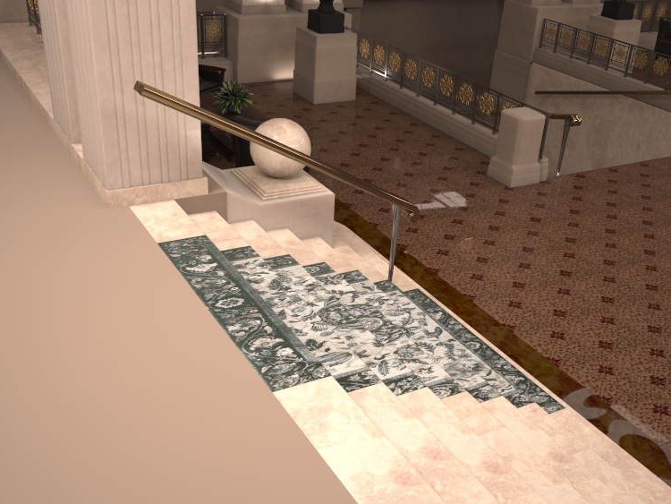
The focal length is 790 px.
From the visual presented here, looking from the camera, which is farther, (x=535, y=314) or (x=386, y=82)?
(x=386, y=82)

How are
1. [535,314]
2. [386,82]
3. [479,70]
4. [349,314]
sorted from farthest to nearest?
1. [479,70]
2. [386,82]
3. [535,314]
4. [349,314]

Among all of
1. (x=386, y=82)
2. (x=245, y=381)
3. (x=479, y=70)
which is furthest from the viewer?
(x=479, y=70)

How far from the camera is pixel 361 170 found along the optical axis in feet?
30.9

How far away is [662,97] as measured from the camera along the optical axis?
12637 millimetres

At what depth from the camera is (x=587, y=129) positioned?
14.1 m

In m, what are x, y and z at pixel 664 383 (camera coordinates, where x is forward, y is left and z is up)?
(5.73, -2.46, -0.98)

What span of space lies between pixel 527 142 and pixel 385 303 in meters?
4.11

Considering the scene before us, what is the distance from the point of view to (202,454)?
3421 millimetres

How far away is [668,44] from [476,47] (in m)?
8.66

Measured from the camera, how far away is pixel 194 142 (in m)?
5.83

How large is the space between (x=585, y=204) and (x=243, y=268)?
4970 millimetres

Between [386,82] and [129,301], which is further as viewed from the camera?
[386,82]

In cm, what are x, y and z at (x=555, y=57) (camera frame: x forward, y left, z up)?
(1462, -405, 357)

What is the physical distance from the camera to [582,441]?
4.86 metres

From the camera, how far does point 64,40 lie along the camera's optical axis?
6.14 metres

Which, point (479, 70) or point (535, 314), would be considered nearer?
point (535, 314)

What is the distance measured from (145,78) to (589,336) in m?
3.90

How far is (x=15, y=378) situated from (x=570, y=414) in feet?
11.1

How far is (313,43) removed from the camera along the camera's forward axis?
11.5m

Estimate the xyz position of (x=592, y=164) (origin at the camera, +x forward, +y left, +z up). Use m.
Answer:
(14.14, -4.64, 1.58)

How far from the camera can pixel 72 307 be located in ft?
14.7

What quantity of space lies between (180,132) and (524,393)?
301cm
